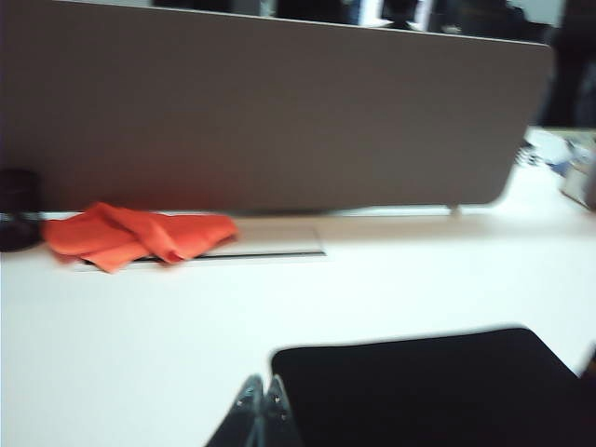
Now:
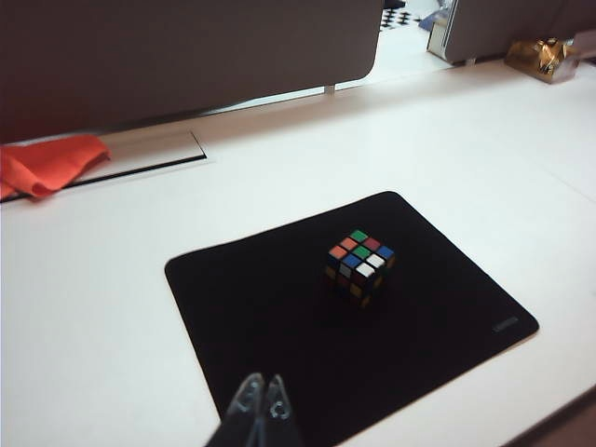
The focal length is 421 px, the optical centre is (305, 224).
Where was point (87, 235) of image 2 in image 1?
[203, 306]
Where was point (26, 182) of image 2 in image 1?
[162, 247]
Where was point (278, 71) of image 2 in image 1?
[408, 187]
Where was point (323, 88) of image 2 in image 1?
[448, 210]
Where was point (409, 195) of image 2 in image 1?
[546, 337]
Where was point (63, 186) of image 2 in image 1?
[193, 257]
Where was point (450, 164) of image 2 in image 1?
[595, 312]
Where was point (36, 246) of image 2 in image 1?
[157, 307]
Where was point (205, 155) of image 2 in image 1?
[324, 253]
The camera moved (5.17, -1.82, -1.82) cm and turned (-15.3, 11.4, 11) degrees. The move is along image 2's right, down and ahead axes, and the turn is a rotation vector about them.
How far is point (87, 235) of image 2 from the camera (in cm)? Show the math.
Same point in image 1: (203, 306)
Lens distortion: small
With the camera's turn undone = (203, 306) rotated by (15.3, -11.4, -11) degrees = (120, 222)
Disparity in x = 120 - 87 = 33 px
Pixels from centre = 120 - 305 = -185 px
Depth = (focal length * move right - pixels from centre * move ahead) / disparity = (421 * 5.17 - (-185) * (-1.82)) / 33 = (2176.57 - 336.7) / 33 = 1839.87 / 33 = 55.8 cm
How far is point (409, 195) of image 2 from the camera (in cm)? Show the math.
Same point in image 1: (546, 337)
Lens distortion: small
With the camera's turn undone = (546, 337) rotated by (15.3, -11.4, -11) degrees = (446, 183)
Disparity in x = 446 - 409 = 37 px
Pixels from centre = 446 - 305 = 141 px
Depth = (focal length * move right - pixels from centre * move ahead) / disparity = (421 * 5.17 - 141 * (-1.82)) / 37 = (2176.57 - (-256.62)) / 37 = 2433.19 / 37 = 65.8 cm
